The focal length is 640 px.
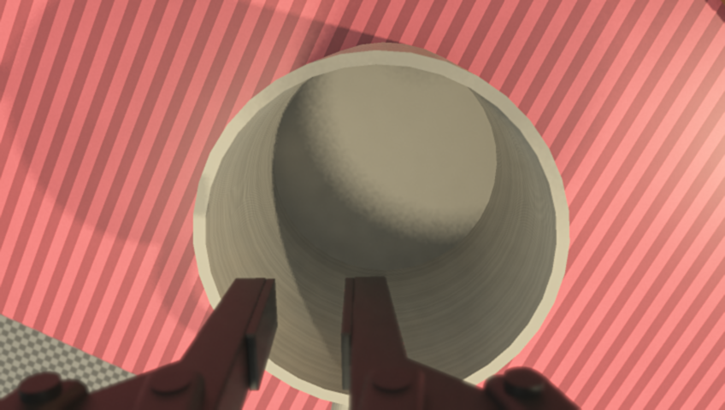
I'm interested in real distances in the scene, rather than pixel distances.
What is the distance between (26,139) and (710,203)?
0.26 meters

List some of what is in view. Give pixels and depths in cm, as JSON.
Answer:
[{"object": "mug", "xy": [386, 211], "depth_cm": 24.4}]

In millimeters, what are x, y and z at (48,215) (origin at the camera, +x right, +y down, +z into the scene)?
(-126, 4, 255)

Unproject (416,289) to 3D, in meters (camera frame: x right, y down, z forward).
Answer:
(0.019, 0.030, 0.226)

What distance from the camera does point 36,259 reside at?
0.854 feet

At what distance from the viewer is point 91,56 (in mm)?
237

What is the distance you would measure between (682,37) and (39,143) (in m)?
0.24

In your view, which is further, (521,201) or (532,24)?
(532,24)

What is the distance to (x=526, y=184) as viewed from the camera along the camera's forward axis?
18.1 centimetres

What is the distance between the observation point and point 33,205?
0.25 metres

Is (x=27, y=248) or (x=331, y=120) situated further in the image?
(x=27, y=248)

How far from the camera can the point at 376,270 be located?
9.81 inches

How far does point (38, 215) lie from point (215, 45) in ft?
0.33

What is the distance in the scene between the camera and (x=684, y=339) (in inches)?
10.09

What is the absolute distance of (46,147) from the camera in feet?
0.81

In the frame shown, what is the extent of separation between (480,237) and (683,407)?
122 mm

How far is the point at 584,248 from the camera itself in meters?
0.25

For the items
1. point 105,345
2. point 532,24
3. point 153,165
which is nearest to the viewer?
point 532,24
